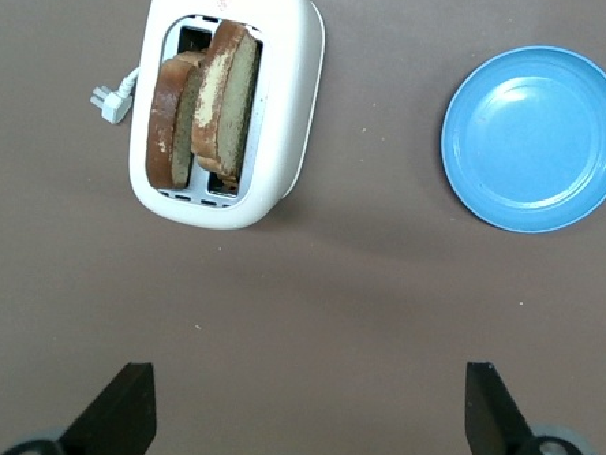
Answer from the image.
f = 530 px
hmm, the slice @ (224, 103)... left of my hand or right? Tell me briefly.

Pretty sure it's left.

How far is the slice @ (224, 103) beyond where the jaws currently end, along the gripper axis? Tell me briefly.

0.208 meters from the fingertips.

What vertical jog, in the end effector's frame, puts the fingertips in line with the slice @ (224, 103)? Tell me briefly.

Move the gripper 0.093 meters up.

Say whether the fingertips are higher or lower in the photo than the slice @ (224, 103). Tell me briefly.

In the photo, the fingertips appear lower than the slice @ (224, 103).

